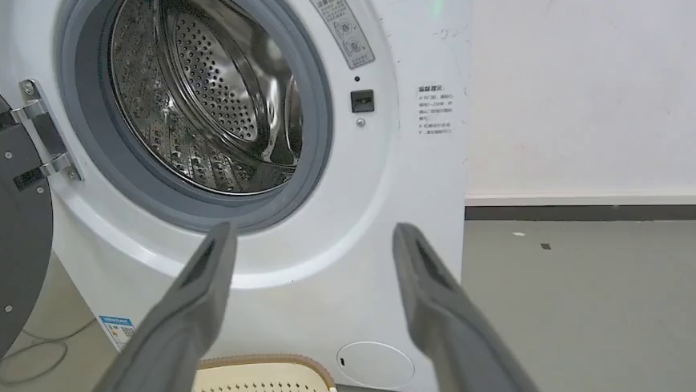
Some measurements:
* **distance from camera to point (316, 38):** 37 cm
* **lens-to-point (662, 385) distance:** 61 cm
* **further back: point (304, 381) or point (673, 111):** point (673, 111)
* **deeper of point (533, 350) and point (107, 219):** point (533, 350)
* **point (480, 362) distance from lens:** 7 cm
